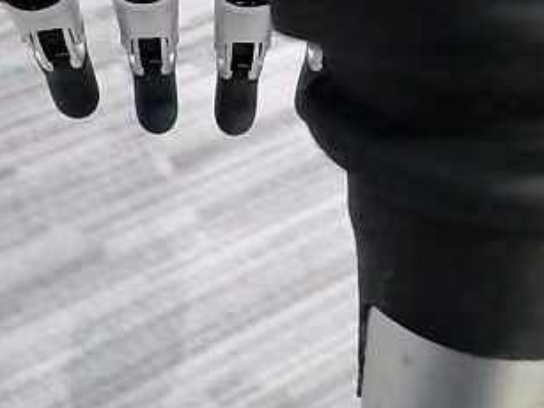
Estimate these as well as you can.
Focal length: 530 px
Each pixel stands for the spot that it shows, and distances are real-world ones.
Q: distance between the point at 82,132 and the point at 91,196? About 2.9 in apart.
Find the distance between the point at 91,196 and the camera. Its depth is about 22.7 in.
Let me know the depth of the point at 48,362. Estimated at 20.5 in.
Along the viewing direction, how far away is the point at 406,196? It's roughly 2.7 in from the lens.
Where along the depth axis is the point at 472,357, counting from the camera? The point at 472,357 sits about 3.0 in away.
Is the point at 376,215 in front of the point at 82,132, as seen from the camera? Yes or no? Yes
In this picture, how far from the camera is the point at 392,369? Close to 3.3 in.
